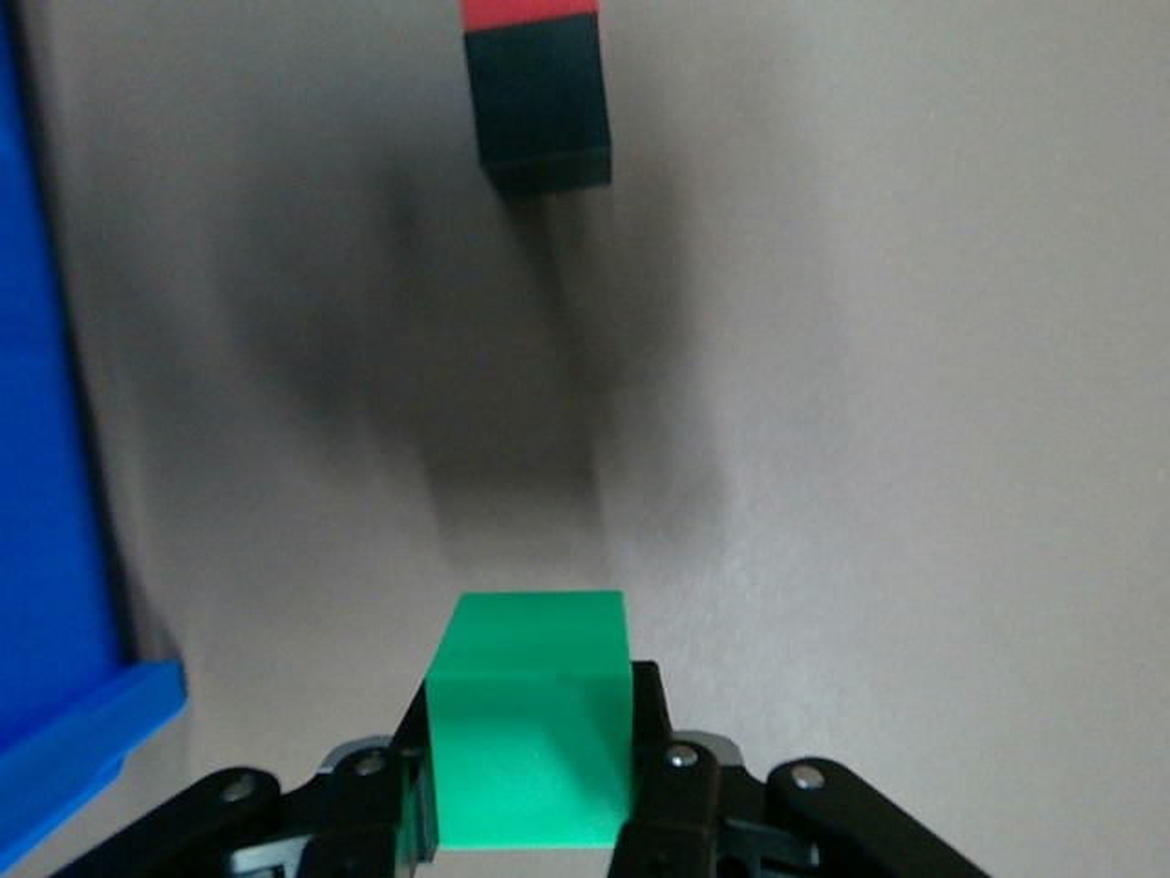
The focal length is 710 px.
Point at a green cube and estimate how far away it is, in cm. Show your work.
Pixel: (531, 721)
Edges: (428, 720), (631, 720)
Apparent size = 631 - 428 = 203 px
Actual size ≈ 3.5 cm
Depth = focal length · actual size / apparent size = 710 · 3.5 / 203 = 12.2 cm
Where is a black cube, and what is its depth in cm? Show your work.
Pixel: (538, 110)
Edges: (475, 115), (604, 98)
Apparent size = √((604 - 475)² + (115 - 98)²) = 130 px
Actual size ≈ 3.1 cm
Depth = focal length · actual size / apparent size = 710 · 3.1 / 130 = 16.9 cm
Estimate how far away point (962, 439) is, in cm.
21.3
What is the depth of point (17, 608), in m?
0.184
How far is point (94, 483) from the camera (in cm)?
22.3
